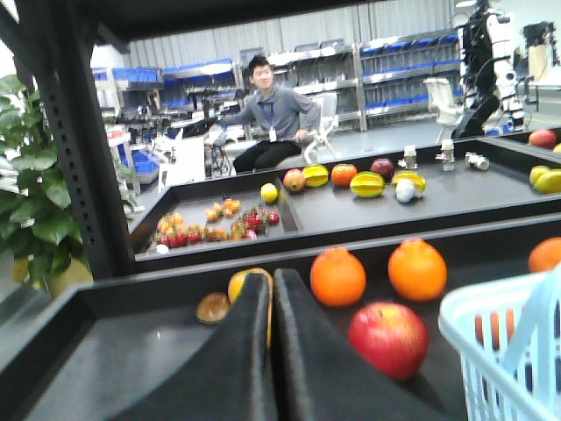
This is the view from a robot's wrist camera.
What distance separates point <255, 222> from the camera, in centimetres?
Roughly 128.2 cm.

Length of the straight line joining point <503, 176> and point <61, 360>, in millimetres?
Roughly 1338 mm.

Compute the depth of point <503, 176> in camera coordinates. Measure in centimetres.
Roughly 140.9 cm.

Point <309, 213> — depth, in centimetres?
Roughly 132.8 cm.

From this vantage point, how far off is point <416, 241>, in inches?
Roughly 29.6 in.

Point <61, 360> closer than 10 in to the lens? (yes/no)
No.

